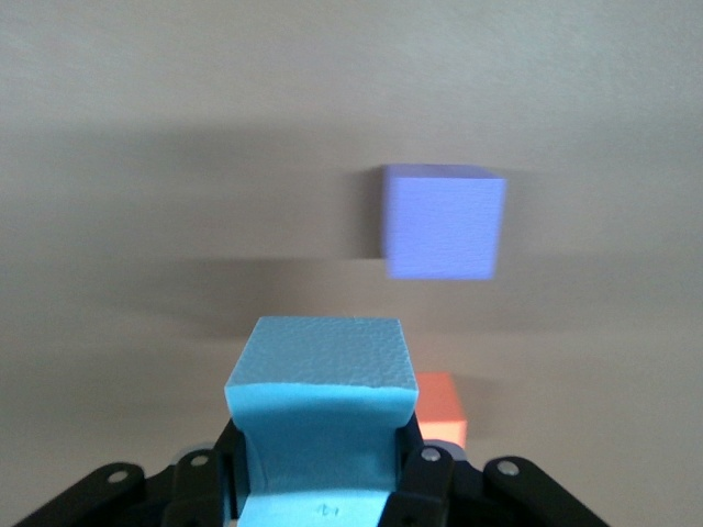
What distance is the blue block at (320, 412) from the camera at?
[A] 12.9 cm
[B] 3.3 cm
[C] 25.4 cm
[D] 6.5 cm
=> A
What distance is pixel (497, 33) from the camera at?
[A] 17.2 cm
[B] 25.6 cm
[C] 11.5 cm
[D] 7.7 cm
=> B
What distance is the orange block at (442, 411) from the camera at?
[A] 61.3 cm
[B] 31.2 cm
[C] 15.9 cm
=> B
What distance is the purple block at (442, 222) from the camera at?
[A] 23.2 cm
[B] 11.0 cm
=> A
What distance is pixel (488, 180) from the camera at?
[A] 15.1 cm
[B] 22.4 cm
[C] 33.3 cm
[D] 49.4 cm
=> B
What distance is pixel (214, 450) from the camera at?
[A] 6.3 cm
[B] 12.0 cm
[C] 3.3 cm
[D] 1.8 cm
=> B
